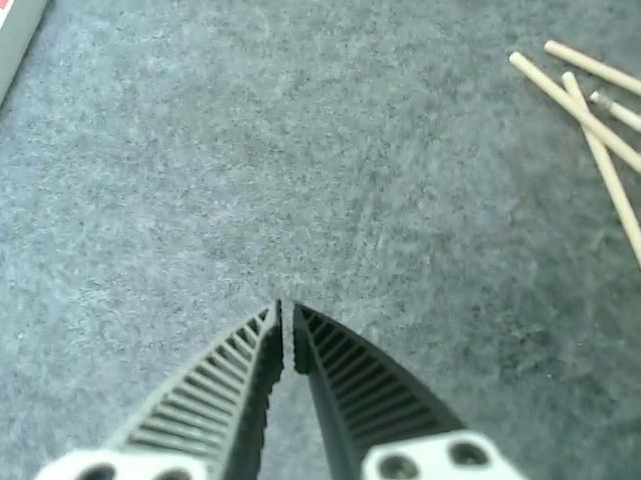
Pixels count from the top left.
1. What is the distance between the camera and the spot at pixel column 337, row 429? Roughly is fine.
0.09 m
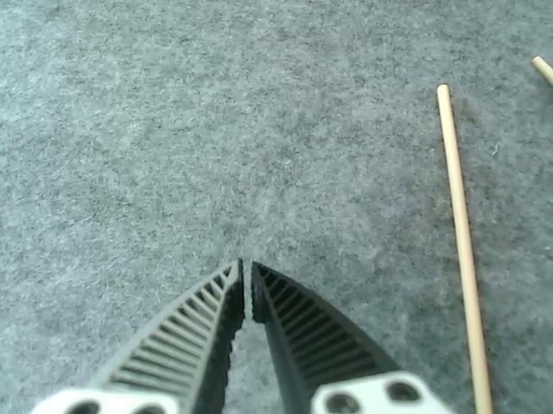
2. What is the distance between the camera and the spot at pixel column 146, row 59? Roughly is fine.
0.22 m
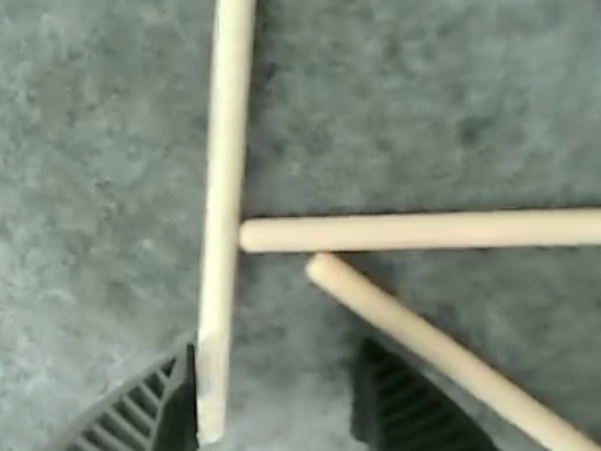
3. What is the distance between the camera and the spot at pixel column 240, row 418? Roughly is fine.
0.11 m
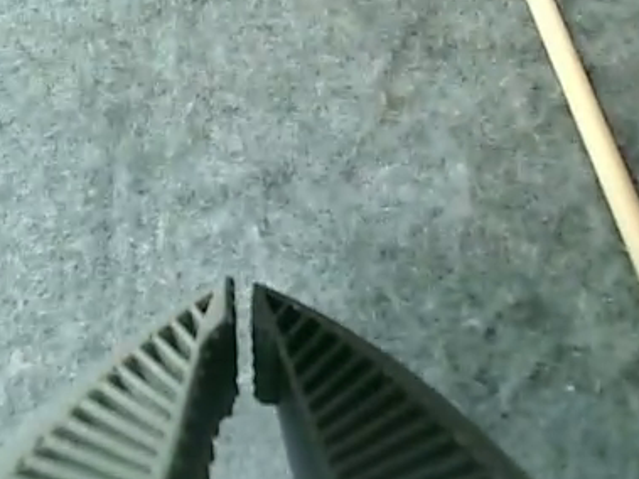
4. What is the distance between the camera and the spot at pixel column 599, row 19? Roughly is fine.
0.17 m
